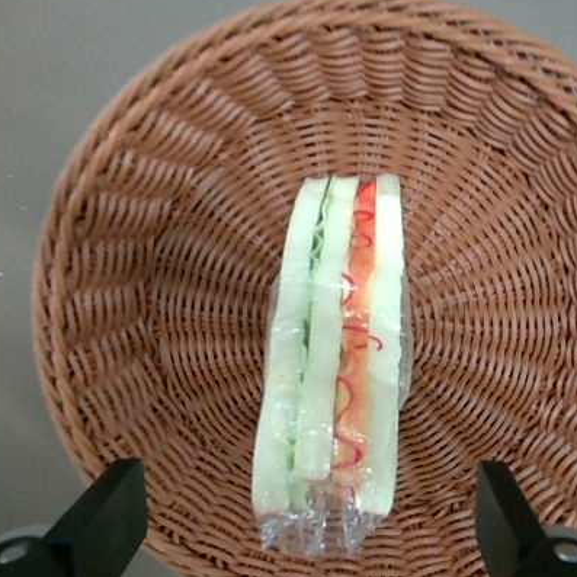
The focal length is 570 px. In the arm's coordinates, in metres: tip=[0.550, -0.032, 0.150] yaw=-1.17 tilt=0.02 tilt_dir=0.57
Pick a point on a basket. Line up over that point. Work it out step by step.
Basket: pixel (548, 297)
Where the gripper would land: (320, 435)
Offset right in the picture: about 0.111 m
Offset up in the picture: about 0.029 m
Picture right, in the arm's axes = (cos(yaw), sin(yaw)) = (cos(-1.17), sin(-1.17)) = (0.390, -0.921)
Picture up, in the arm's axes = (-sin(yaw), cos(yaw)) = (0.921, 0.390)
Move = offset right * picture right + offset up * picture up = 0.111 * (0.390, -0.921) + 0.029 * (0.921, 0.390) = (0.070, -0.091) m
New position = tip + move = (0.550, -0.032) + (0.070, -0.091) = (0.620, -0.123) m
Length of the move = sqrt(0.070^2 + (-0.091)^2) = 0.115 m
Lined up before the move (within 0.02 m)? 0.115 >= 0.02, so no
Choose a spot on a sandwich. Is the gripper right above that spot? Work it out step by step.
Sandwich: pixel (332, 356)
Where the gripper would land: (320, 435)
Offset right in the picture: about 0.004 m
Offset up in the picture: about 0.022 m
Picture right, in the arm's axes = (cos(yaw), sin(yaw)) = (cos(-1.17), sin(-1.17)) = (0.390, -0.921)
Picture up, in the arm's axes = (-sin(yaw), cos(yaw)) = (0.921, 0.390)
Move = offset right * picture right + offset up * picture up = 0.004 * (0.390, -0.921) + 0.022 * (0.921, 0.390) = (0.022, 0.005) m
New position = tip + move = (0.550, -0.032) + (0.022, 0.005) = (0.572, -0.027) m
Length of the move = sqrt(0.022^2 + 0.005^2) = 0.023 m
Lined up (within 0.02 m)? 0.023 >= 0.02, so no
